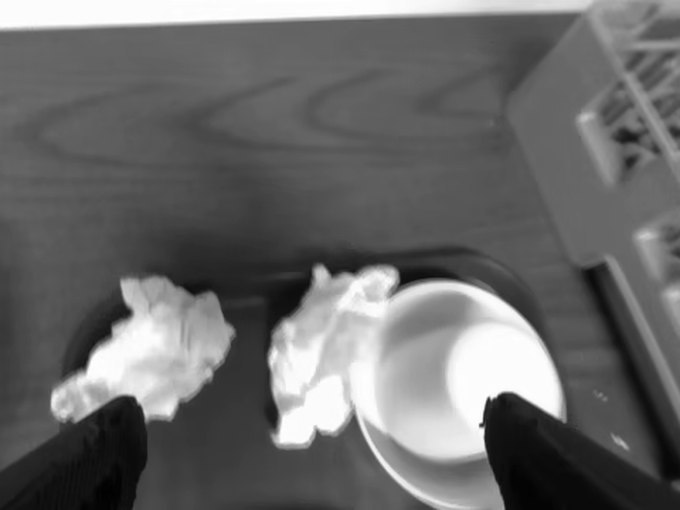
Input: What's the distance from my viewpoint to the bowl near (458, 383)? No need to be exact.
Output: Depth: 21 centimetres.
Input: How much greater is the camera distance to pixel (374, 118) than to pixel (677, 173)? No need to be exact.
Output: 9 centimetres farther.
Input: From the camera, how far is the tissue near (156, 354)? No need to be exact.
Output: About 23 centimetres.
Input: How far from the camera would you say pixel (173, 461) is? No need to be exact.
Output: It's about 25 centimetres away.
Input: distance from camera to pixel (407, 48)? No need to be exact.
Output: It's 42 centimetres away.
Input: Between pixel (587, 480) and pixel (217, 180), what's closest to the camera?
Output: pixel (587, 480)
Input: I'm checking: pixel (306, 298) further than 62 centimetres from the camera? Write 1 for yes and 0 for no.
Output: 0
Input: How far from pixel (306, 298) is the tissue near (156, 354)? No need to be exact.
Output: Just about 9 centimetres.
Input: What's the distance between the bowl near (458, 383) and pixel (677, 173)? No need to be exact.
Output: It's about 20 centimetres.
